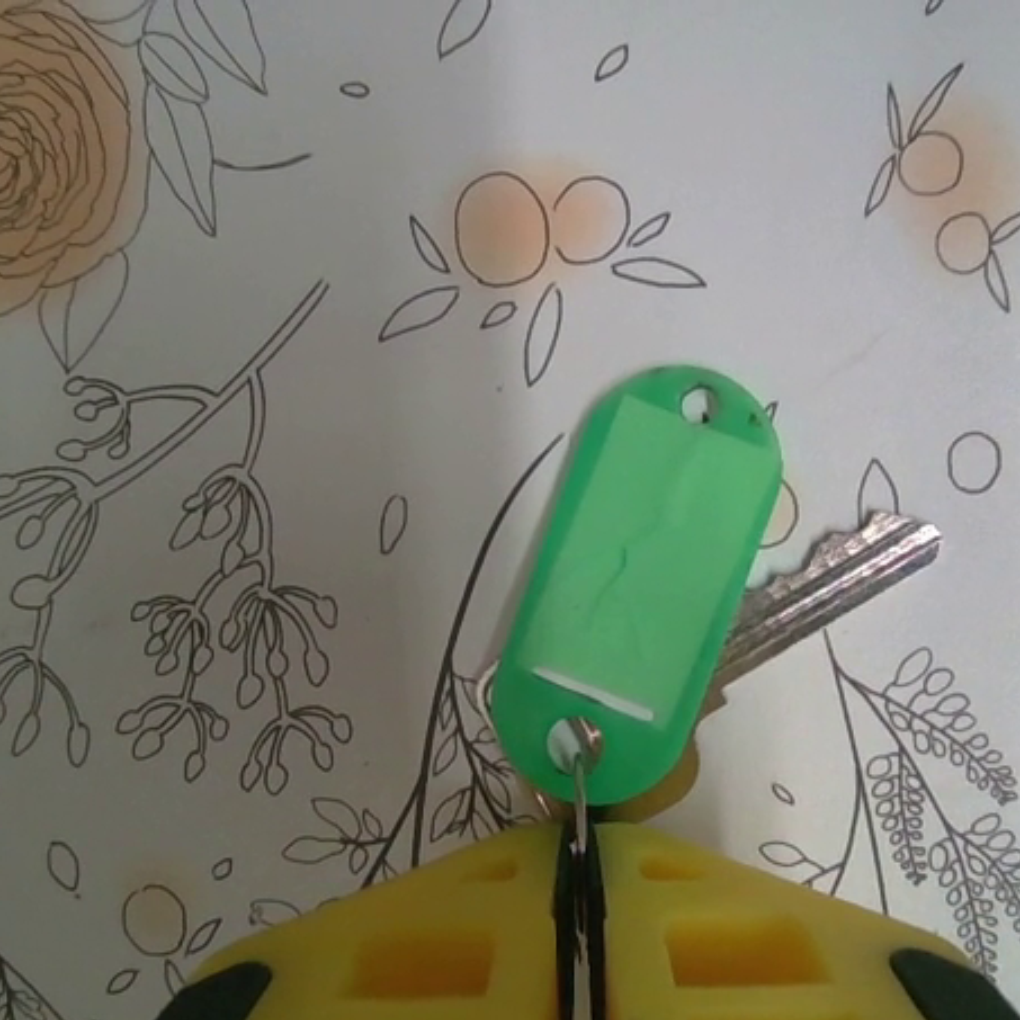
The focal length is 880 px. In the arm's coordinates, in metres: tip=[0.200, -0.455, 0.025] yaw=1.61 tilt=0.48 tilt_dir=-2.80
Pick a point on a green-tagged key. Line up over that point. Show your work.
Green-tagged key: at (647, 575)
Going straight down, the gripper lands at: (589, 841)
Offset right in the image ≈ 0.007 m
Offset up in the image ≈ 0.031 m
Image right, in the arm's axes = (cos(yaw), sin(yaw)) = (cos(1.61), sin(1.61)) = (-0.039, 0.999)
Image up, in the arm's axes = (-sin(yaw), cos(yaw)) = (-0.999, -0.039)
Move = offset right * image right + offset up * image up = 0.007 * (-0.039, 0.999) + 0.031 * (-0.999, -0.039) = (-0.031, 0.006) m
Goal = tip + move = (0.200, -0.455) + (-0.031, 0.006) = (0.169, -0.449) m
Length of the move = sqrt((-0.031)^2 + 0.006^2) = 0.032 m
Lined up to begin with (within 0.02 m)? 0.032 >= 0.02, so no
